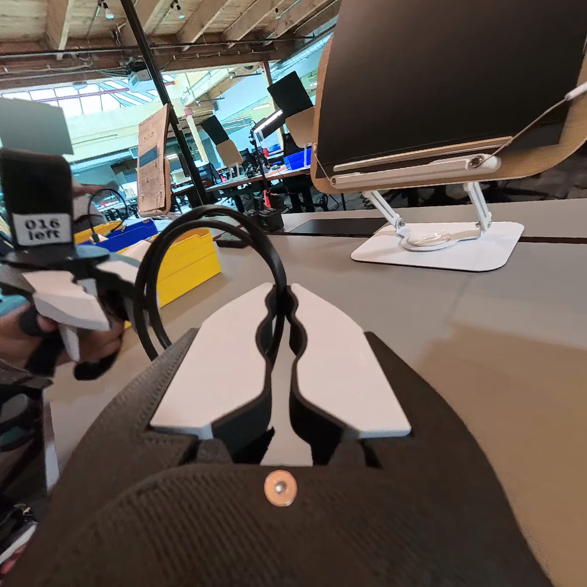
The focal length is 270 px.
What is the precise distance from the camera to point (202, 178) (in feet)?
15.134

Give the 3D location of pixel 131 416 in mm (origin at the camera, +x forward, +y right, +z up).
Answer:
(64, -40, -31)

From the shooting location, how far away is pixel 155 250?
0.471 ft

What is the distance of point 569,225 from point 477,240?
4.52 inches

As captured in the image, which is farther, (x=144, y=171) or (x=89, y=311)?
(x=144, y=171)

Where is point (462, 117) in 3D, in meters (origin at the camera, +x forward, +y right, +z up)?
(0.300, 0.176, 0.183)

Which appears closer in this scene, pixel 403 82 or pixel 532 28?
pixel 532 28

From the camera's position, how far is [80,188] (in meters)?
1.453

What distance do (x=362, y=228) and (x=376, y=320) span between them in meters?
0.353

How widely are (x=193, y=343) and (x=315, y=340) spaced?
0.134ft

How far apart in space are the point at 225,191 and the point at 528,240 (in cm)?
319.7

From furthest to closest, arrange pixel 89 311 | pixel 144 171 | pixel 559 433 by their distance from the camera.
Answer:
1. pixel 144 171
2. pixel 559 433
3. pixel 89 311

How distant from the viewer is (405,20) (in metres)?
0.341

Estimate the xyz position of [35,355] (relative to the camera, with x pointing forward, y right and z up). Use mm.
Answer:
(209, -211, -51)

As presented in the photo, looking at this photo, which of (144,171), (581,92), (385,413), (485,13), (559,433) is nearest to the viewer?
(385,413)

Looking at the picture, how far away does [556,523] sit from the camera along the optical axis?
5.82 inches

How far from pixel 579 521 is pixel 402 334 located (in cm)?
17.5

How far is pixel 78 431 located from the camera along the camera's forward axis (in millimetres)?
294

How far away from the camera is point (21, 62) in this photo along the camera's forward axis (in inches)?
164.25

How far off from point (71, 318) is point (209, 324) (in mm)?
127

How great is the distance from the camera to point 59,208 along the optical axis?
0.234 meters

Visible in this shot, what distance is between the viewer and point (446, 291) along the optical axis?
34.7 centimetres

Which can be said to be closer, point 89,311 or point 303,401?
point 303,401
